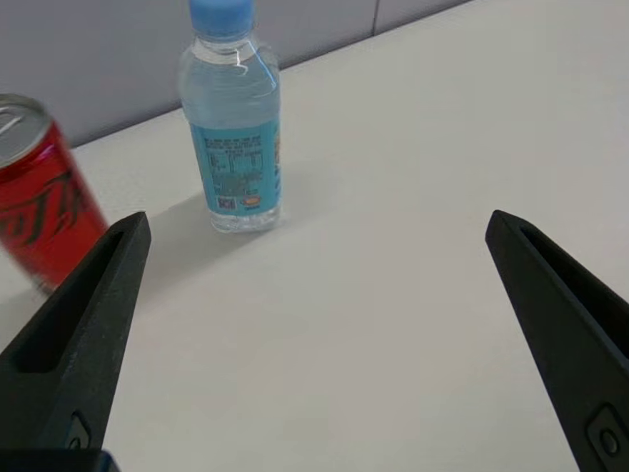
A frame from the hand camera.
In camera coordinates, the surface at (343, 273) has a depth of 0.345 m.
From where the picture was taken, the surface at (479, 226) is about 0.377 m away.
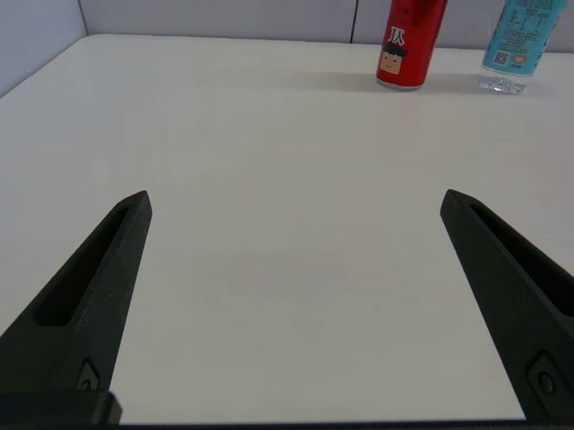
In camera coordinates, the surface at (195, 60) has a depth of 0.512 m.
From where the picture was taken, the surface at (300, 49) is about 0.565 m away.
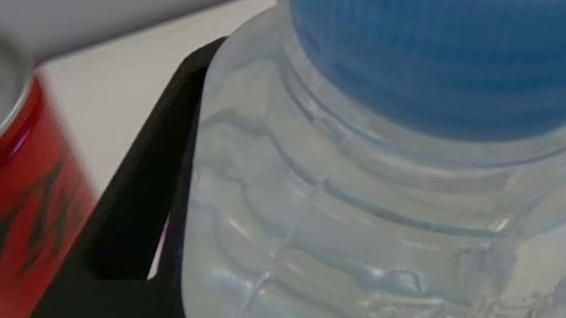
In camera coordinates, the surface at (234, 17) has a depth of 0.399 m.
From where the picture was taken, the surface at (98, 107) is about 0.367 m away.
